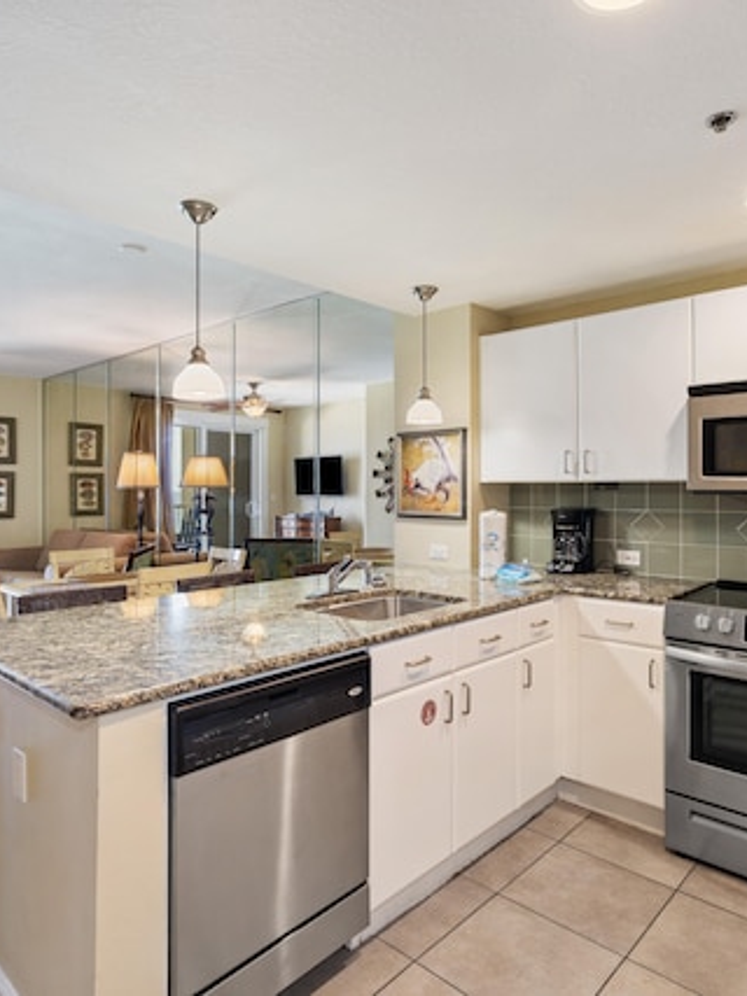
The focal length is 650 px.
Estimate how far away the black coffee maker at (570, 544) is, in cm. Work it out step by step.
Edges: (572, 507), (572, 574)
True size ≈ 33.4 cm
Size in pixels = 574 - 507 = 67 px
Depth = focal length * true size / size in pixels = 650 * 33.4 / 67 = 324.0 cm
